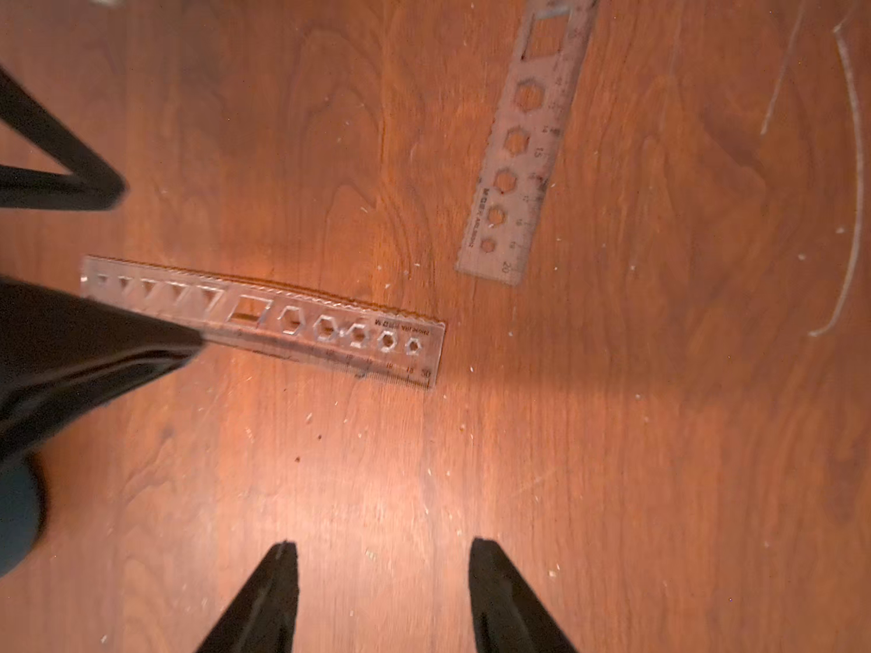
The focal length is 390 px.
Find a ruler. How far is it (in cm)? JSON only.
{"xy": [555, 30], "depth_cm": 17.3}
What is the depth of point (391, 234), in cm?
18.8
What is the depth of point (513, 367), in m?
0.182
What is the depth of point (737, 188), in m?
0.165
